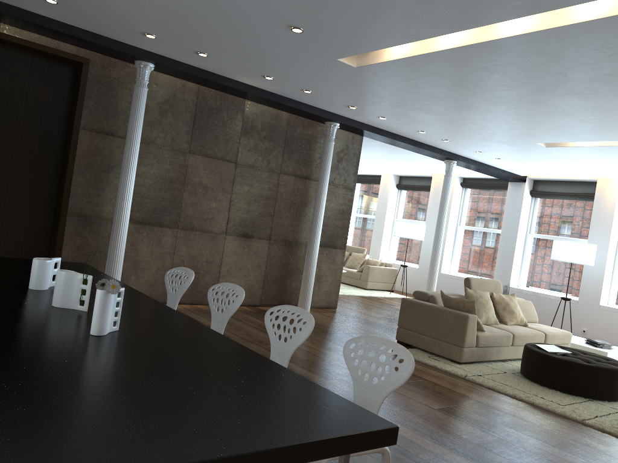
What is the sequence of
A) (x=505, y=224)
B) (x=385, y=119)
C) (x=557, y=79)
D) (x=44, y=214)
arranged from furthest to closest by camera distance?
(x=505, y=224) > (x=385, y=119) > (x=44, y=214) > (x=557, y=79)

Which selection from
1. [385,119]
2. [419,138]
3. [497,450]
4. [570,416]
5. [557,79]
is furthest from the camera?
[419,138]

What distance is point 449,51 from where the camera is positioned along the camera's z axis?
15.4 ft

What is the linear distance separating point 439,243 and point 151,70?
19.6ft

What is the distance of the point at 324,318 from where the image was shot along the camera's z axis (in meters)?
7.78

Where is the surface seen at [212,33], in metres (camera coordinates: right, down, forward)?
(-0.93, -1.91, 5.16)

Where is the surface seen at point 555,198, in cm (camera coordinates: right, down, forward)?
(507, -69, 1100)

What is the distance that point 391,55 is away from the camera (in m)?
5.16

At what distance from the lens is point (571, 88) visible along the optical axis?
16.9ft

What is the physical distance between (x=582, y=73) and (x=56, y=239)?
570cm

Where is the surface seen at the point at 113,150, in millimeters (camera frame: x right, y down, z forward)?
(-2340, -970, 6396)

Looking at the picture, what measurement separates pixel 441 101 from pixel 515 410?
3.54 m

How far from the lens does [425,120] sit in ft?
24.5

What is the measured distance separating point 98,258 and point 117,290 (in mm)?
4568

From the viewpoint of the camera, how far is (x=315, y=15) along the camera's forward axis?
171 inches

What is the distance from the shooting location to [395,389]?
7.60 ft

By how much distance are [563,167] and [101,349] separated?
9273 mm

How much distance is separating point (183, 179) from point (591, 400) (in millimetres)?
5292

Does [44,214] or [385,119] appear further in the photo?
[385,119]

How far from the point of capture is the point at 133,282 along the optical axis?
6.72 meters

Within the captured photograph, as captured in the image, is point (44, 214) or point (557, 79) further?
point (44, 214)

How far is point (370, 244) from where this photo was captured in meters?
14.6

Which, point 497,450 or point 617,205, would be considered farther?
point 617,205
